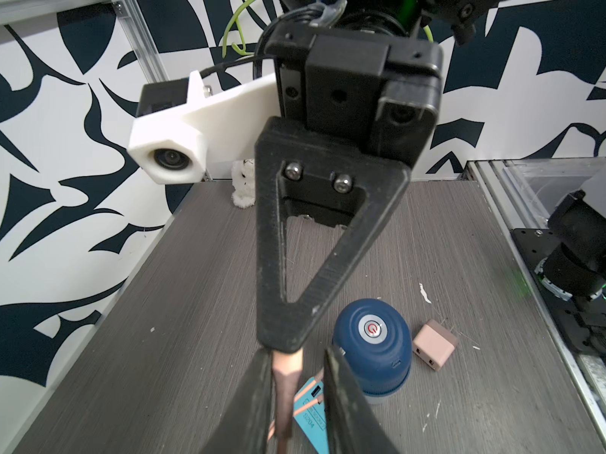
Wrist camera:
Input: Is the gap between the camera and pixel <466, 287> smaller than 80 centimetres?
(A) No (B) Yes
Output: (B)
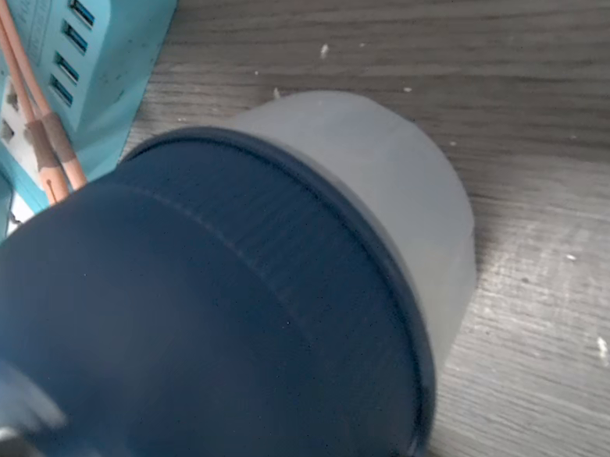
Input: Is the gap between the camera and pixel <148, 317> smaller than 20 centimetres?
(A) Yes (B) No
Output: (A)
